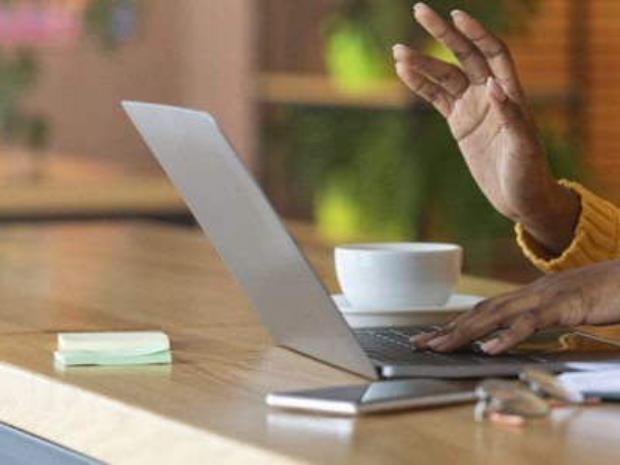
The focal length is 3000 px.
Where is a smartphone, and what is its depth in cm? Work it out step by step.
Location: (375, 397)
Endpoints: (267, 403), (473, 391)
Size in pixels = sqrt((473 - 267)**2 + (403 - 391)**2) = 206 px
True size ~ 13.4 cm
Depth = focal length * true size / size in pixels = 3000 * 13.4 / 206 = 195.1 cm
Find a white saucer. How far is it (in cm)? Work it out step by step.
Location: (405, 312)
Endpoints: (343, 315), (482, 299)
Size in pixels = sqrt((482 - 343)**2 + (315 - 299)**2) = 140 px
True size ~ 11.1 cm
Depth = focal length * true size / size in pixels = 3000 * 11.1 / 140 = 237.9 cm
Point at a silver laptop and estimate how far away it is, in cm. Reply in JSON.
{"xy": [296, 278], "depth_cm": 208.2}
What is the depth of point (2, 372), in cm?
215.5
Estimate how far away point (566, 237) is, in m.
2.693
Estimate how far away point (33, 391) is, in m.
2.108
